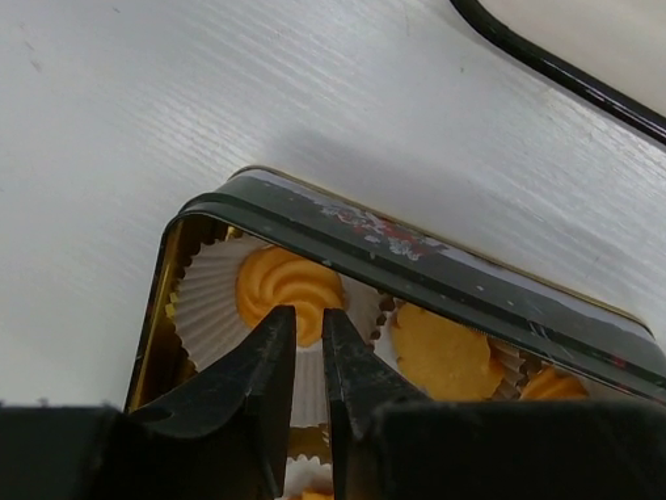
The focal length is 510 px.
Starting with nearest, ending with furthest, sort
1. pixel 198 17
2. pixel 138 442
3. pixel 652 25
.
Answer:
pixel 138 442, pixel 652 25, pixel 198 17

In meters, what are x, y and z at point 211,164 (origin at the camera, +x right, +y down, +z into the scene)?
(-0.045, -0.031, 0.189)

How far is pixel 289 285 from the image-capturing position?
17.6 centimetres

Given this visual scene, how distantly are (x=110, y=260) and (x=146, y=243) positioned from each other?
1.9 cm

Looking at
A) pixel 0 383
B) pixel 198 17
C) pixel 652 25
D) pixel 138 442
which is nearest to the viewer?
pixel 138 442

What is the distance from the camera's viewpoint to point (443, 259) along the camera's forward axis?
16.6 centimetres

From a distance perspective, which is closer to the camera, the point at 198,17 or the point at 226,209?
the point at 226,209

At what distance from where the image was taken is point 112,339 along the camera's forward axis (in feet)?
0.742

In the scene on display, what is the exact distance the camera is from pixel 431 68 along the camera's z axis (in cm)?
16.5

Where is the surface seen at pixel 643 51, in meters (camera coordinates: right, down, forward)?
(0.091, -0.058, 0.151)

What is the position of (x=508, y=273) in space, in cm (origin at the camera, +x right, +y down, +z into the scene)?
(6.1, 0.8, 18.0)

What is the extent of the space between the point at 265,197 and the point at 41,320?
0.138m

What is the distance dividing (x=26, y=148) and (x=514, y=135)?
18.2 centimetres

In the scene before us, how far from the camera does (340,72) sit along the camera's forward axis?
0.170 m

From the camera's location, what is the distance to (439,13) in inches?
6.24

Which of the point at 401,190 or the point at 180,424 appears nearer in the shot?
the point at 180,424

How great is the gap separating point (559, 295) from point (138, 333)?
172 millimetres

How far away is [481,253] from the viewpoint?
184 millimetres

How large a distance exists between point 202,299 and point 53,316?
0.100m

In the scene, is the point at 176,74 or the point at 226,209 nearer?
the point at 226,209

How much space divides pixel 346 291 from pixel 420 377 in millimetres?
41

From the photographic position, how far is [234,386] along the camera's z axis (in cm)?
8.7

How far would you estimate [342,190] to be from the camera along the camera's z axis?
0.184 m
